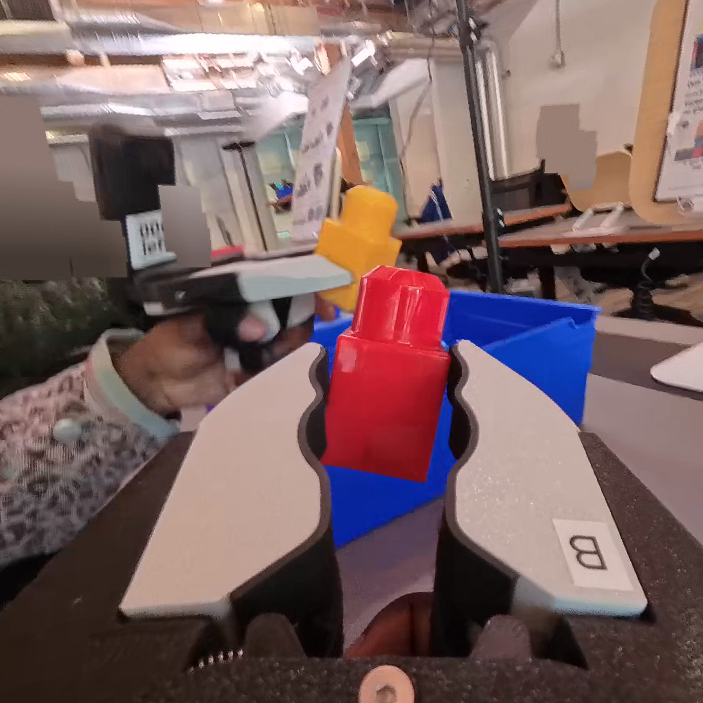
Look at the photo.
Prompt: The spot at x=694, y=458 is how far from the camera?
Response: 31.0 cm from the camera.

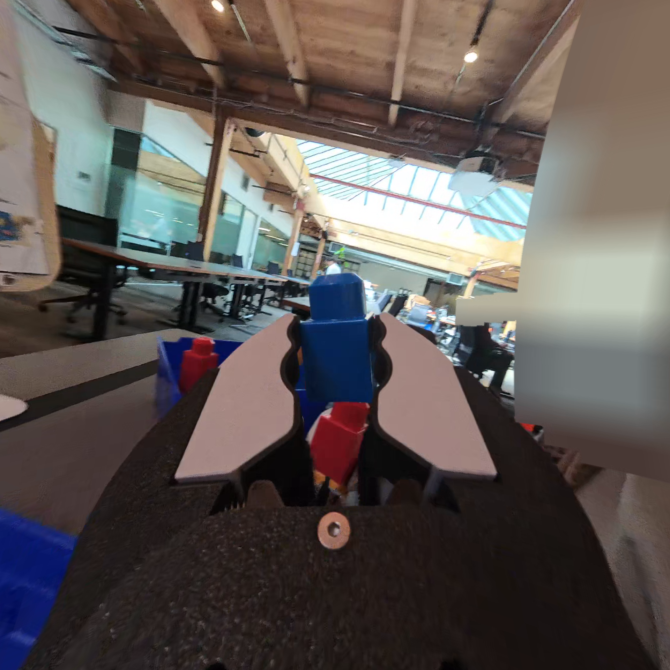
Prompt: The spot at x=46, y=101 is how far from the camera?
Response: 364.5 cm from the camera.

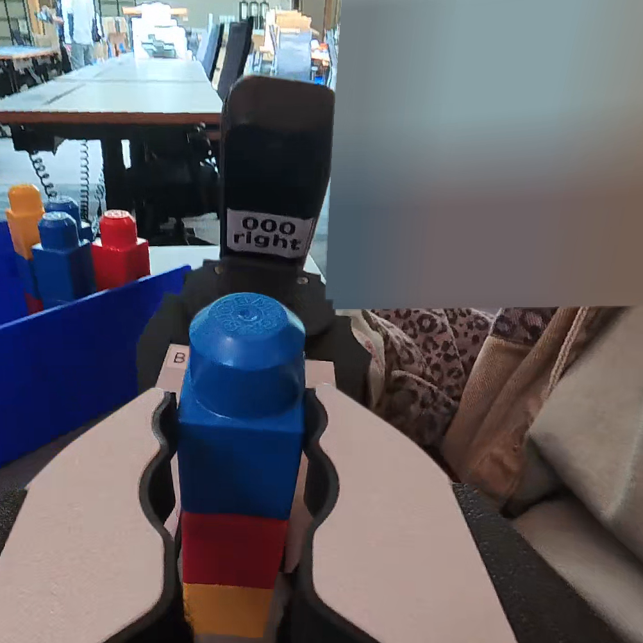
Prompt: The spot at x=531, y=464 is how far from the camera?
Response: 31.2 cm from the camera.

